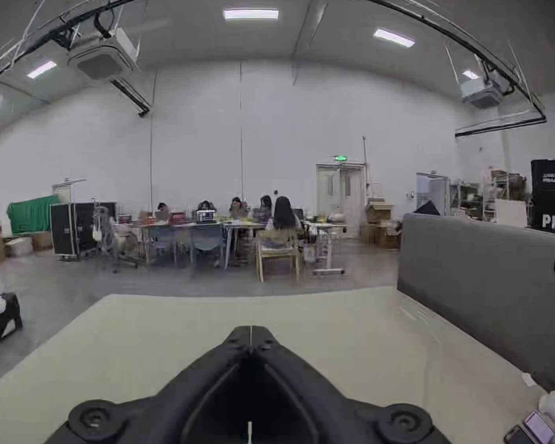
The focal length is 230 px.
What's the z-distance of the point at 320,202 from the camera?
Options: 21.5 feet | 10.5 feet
21.5 feet
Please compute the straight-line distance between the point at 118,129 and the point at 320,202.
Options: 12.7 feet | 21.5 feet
21.5 feet
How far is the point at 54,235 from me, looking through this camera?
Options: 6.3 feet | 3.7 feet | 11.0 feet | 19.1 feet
11.0 feet
